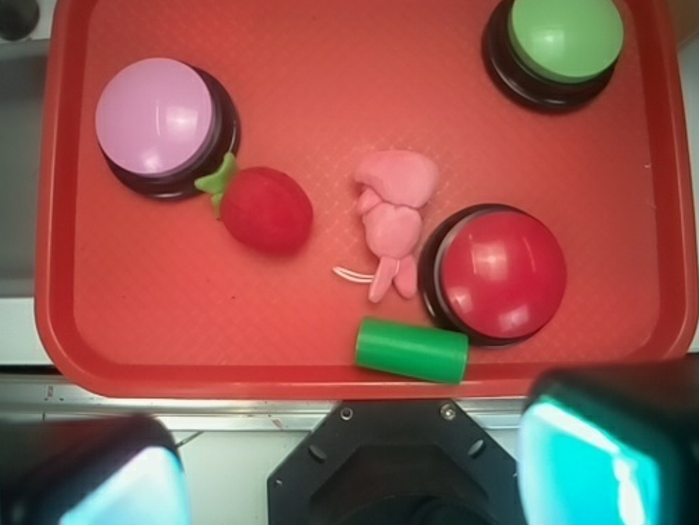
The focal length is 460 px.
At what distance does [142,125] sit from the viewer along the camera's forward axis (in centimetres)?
26.2

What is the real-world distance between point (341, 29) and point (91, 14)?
17.2 centimetres

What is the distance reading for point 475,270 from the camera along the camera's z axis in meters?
0.256

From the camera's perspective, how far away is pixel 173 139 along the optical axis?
0.261 metres

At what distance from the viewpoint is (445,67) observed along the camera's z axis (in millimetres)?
300

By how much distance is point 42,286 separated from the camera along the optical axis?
0.271 meters

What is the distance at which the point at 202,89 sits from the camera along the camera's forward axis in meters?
0.265

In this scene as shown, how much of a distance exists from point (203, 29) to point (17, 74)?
0.448ft

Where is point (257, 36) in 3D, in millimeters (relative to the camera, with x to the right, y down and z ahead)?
(-61, -149, 302)

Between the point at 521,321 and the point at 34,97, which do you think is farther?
the point at 34,97

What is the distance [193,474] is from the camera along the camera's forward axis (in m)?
0.275

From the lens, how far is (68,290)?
0.927ft

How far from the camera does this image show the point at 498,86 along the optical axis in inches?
11.74

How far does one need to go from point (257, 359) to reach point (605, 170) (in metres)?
0.254

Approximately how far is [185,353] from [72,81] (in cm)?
19.2

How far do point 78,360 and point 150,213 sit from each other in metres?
0.100

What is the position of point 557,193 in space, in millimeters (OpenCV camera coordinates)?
(134, -45, 291)

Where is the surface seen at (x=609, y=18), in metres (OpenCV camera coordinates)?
(0.160, -0.151, 0.271)

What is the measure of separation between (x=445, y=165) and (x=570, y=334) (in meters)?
0.133
